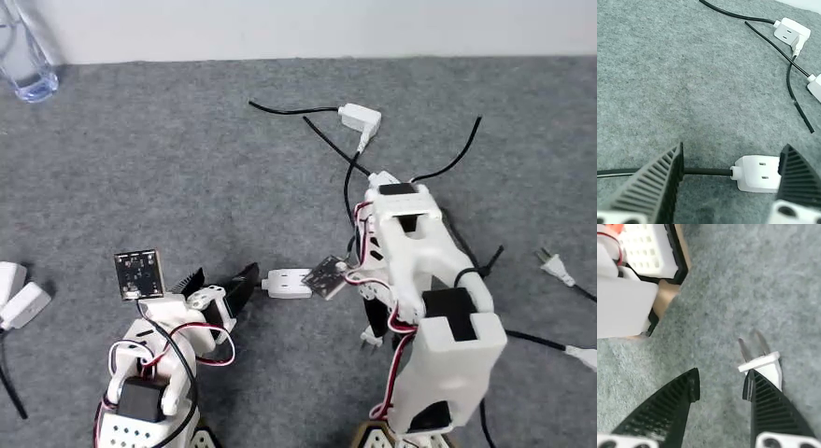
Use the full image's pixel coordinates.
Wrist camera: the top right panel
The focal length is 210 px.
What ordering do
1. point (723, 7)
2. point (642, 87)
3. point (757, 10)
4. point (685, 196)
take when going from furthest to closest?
point (757, 10), point (723, 7), point (642, 87), point (685, 196)

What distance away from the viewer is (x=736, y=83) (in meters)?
0.259

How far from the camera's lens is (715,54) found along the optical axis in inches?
10.82

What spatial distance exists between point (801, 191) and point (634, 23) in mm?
252

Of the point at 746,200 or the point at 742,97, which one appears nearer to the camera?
the point at 746,200

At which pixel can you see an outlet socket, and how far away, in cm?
[757,174], 18.1 cm

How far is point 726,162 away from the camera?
198 mm

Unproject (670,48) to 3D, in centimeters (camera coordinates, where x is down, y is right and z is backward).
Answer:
(-7.6, -4.6, -25.3)

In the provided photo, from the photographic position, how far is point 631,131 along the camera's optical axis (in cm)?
18.3

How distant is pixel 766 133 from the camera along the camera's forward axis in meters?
0.232

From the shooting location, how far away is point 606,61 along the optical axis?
0.697ft

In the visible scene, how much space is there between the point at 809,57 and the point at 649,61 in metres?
0.261

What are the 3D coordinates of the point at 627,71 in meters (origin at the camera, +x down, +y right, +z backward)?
(-0.041, -0.083, -0.215)

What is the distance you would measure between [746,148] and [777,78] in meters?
0.126

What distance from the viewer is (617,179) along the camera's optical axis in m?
0.160

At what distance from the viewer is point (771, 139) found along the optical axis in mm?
229

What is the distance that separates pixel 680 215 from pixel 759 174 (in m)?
0.073

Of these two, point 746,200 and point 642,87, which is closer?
point 746,200
